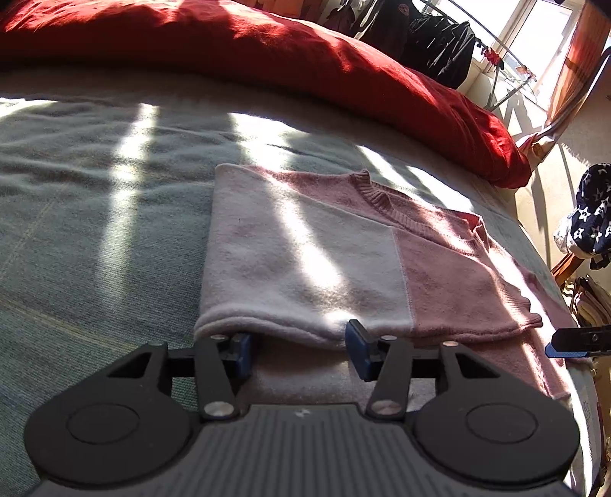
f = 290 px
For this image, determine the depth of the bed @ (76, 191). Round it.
roughly 0.17 m
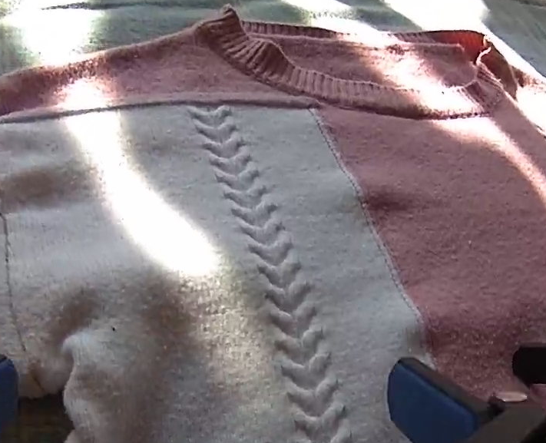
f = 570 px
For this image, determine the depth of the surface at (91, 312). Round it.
roughly 0.19 m
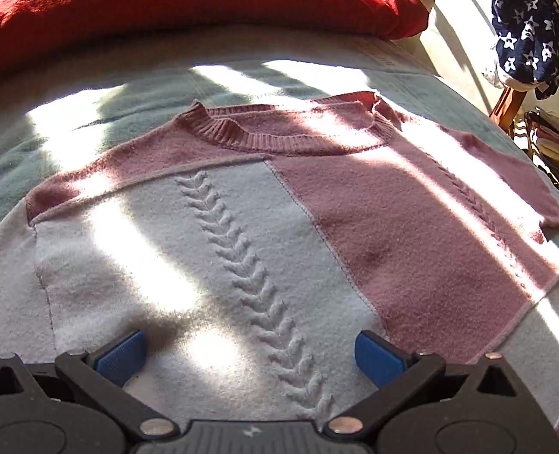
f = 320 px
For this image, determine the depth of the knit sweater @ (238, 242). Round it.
roughly 0.18 m
